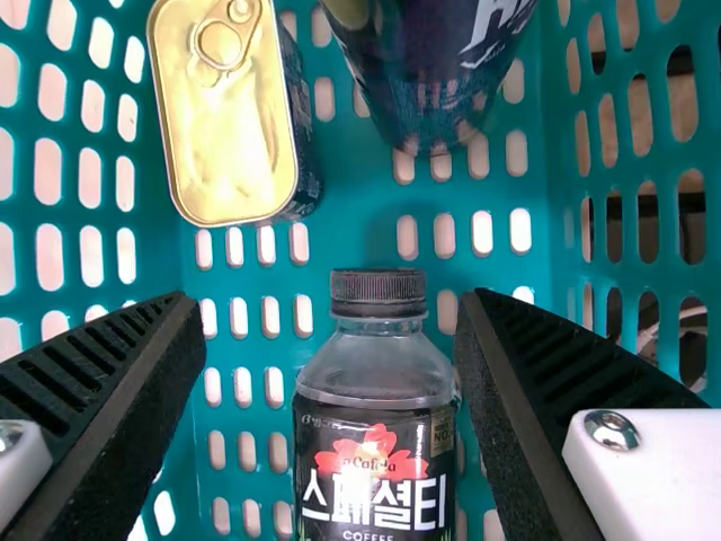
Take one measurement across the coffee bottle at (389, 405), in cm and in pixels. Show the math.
Real span: about 6.1 cm
Opposite edges: (293, 405), (456, 405)
Apparent span = 456 - 293 = 163 px
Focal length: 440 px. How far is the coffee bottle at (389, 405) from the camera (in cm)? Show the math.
Depth = focal length * real span / apparent span = 440 * 6.1 / 163 = 16.5 cm
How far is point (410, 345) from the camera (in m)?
0.167
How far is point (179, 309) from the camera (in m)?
0.108
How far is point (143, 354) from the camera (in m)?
0.091
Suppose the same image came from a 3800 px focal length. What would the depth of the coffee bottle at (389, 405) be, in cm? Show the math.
Depth = focal length * real span / apparent span = 3800 * 6.1 / 163 = 142.2 cm
